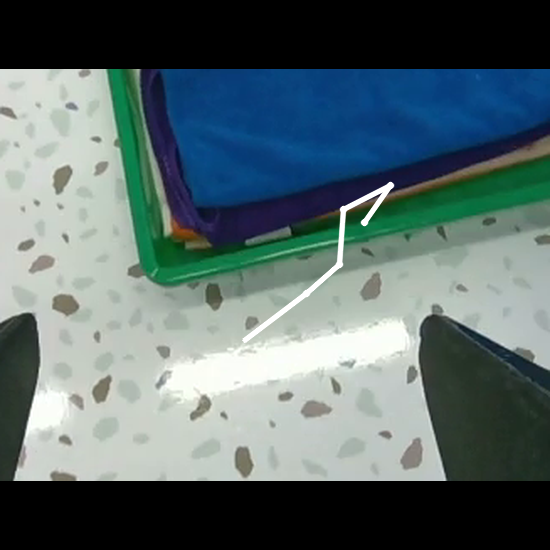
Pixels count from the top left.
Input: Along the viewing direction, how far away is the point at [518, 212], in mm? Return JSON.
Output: {"result_mm": 503}
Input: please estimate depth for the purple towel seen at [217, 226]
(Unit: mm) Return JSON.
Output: {"result_mm": 445}
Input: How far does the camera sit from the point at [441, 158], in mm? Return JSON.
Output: {"result_mm": 470}
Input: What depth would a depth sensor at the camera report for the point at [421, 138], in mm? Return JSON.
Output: {"result_mm": 456}
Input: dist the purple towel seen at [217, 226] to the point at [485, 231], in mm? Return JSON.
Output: {"result_mm": 202}
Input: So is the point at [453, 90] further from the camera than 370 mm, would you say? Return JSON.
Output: {"result": true}
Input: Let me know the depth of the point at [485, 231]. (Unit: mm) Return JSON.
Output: {"result_mm": 500}
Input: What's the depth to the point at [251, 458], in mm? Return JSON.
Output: {"result_mm": 465}
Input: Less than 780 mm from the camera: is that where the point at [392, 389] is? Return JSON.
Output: {"result": true}
